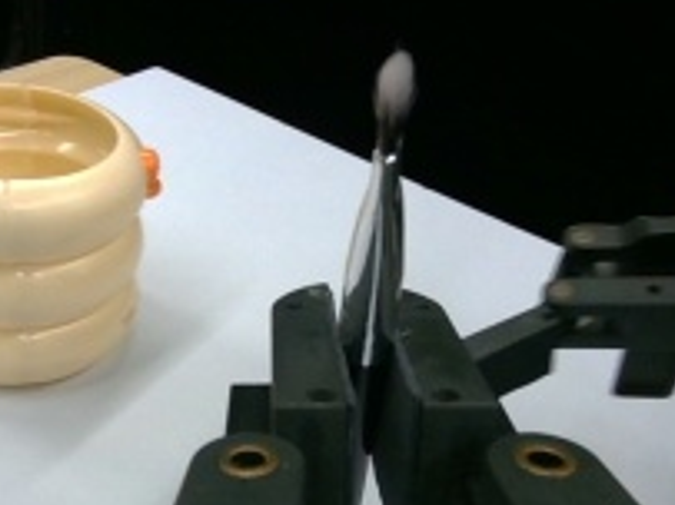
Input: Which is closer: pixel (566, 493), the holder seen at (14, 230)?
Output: Pixel (566, 493)
